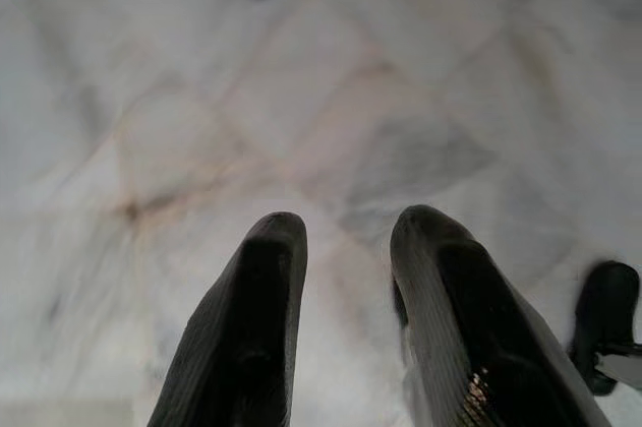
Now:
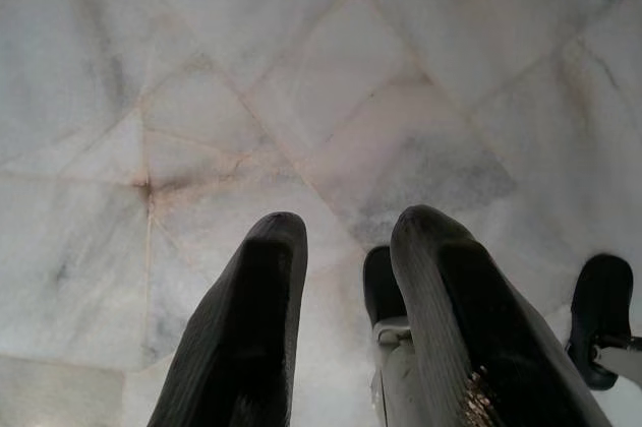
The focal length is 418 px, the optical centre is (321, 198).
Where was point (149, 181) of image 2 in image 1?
[132, 204]
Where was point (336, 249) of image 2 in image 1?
[326, 243]
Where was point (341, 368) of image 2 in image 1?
[348, 361]
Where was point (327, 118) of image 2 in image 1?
[299, 117]
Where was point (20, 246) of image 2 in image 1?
[10, 288]
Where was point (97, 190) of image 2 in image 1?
[82, 220]
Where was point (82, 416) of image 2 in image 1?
out of view
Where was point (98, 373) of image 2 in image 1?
[103, 406]
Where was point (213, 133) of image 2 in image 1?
[190, 148]
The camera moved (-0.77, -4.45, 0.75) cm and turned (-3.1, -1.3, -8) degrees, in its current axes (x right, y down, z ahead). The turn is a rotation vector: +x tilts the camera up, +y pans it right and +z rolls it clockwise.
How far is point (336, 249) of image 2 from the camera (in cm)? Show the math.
Same point in image 1: (326, 243)
Lens distortion: small
Corrected for the turn = (326, 243) rotated by (3.1, 1.3, 8) degrees = (331, 221)
Shift in y = 221 − 249 = -28 px
Pixels from centre = 221 − 198 = 23 px
Depth = (focal length × move down − pixels from centre × move ahead) ÷ shift = (418 × (-4.45) − 23 × 0.75) ÷ (-28) = (-1860.1 − 17.25) ÷ (-28) = -1877.35 ÷ (-28) = 67.0 cm
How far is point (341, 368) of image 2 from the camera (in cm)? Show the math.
Same point in image 1: (348, 361)
Lens distortion: small
Corrected for the turn = (348, 361) rotated by (3.1, 1.3, 8) degrees = (336, 338)
Shift in y = 338 − 368 = -30 px
Pixels from centre = 338 − 198 = 140 px
Depth = (focal length × move down − pixels from centre × move ahead) ÷ shift = (418 × (-4.45) − 140 × 0.75) ÷ (-30) = (-1860.1 − 105) ÷ (-30) = -1965.1 ÷ (-30) = 65.5 cm
